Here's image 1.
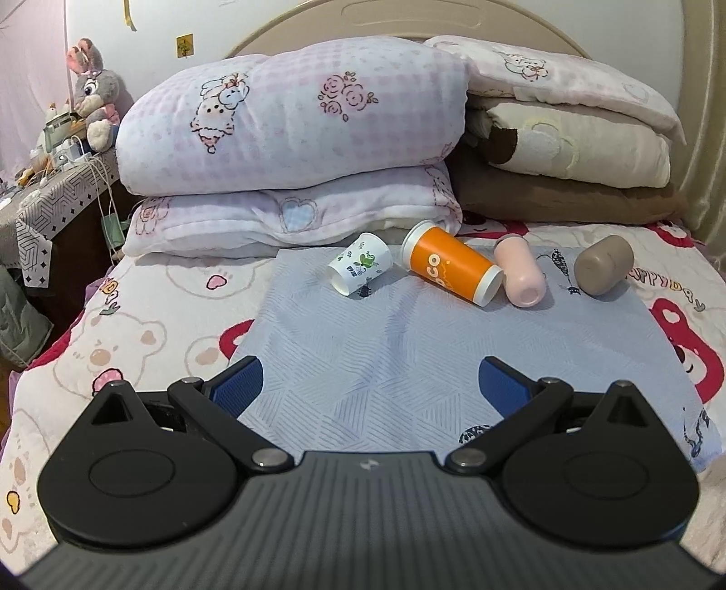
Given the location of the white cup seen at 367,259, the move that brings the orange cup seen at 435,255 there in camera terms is 3.7 inches left, 0.2 inches down and 0.7 inches forward.
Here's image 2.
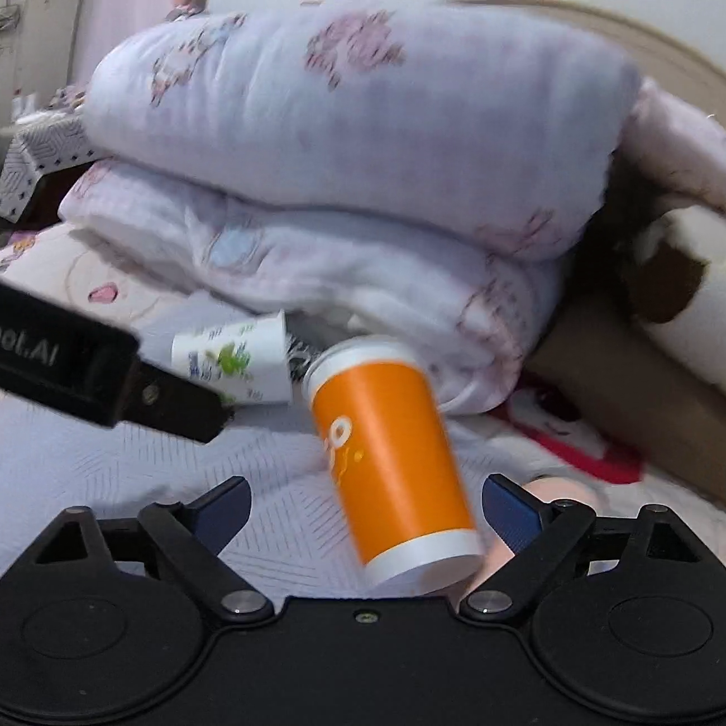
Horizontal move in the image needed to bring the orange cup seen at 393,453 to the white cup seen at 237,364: left.
